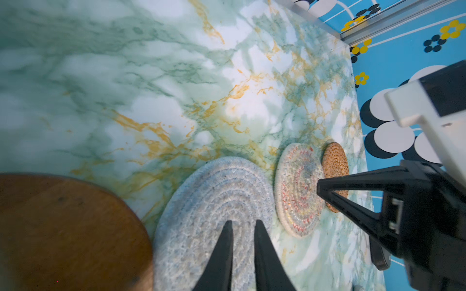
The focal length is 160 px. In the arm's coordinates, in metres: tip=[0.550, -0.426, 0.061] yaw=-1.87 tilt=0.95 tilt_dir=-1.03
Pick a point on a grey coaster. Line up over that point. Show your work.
Grey coaster: pixel (213, 201)
Where the gripper would land: (213, 218)
Offset right in the image ≈ 0.000 m
Offset up in the image ≈ 0.010 m
Image right, in the arm's axes = (cos(yaw), sin(yaw)) = (cos(-1.87), sin(-1.87)) = (-0.295, -0.956)
Image up, in the arm's axes = (-sin(yaw), cos(yaw)) = (0.956, -0.295)
Move = offset right × image right + offset up × image up = 0.000 × (-0.295, -0.956) + 0.010 × (0.956, -0.295) = (0.010, -0.003) m
Goal = tip + move = (0.550, -0.426) + (0.010, -0.003) = (0.560, -0.429) m
Distance to move = √(0.010² + (-0.003)²) = 0.010 m
Lined up already (within 0.02 m)? 0.010 < 0.02, so yes
